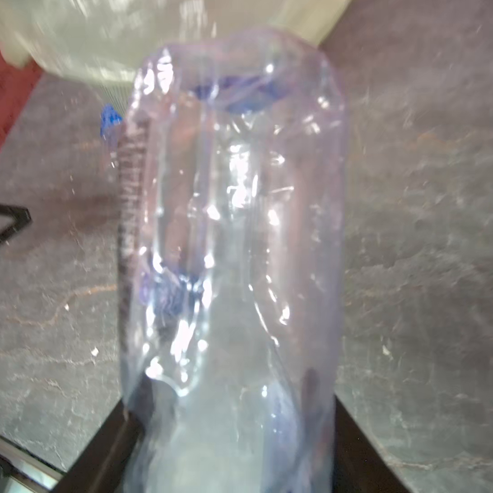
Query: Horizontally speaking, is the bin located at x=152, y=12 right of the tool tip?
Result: No
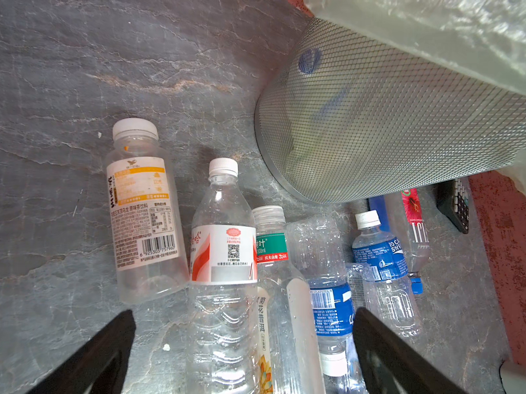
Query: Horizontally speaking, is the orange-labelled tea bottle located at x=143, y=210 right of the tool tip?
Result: No
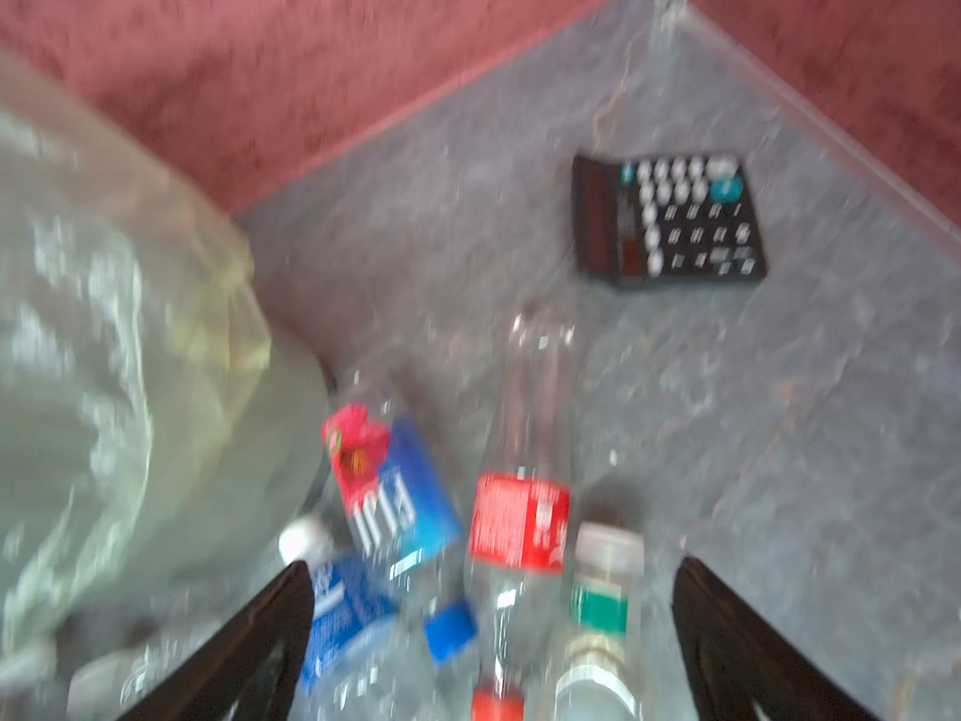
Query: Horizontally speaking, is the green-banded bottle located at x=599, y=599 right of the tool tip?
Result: Yes
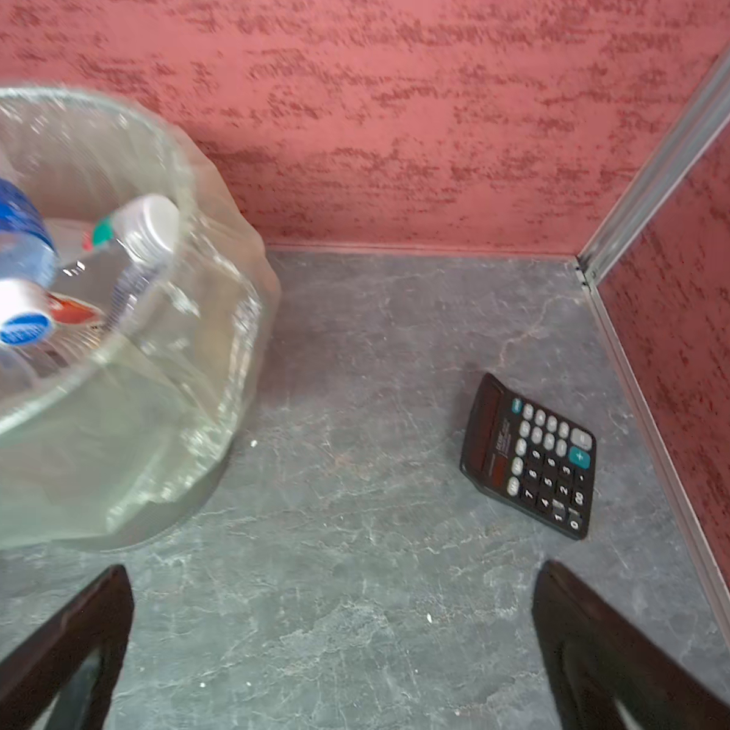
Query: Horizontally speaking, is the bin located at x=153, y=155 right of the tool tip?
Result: No
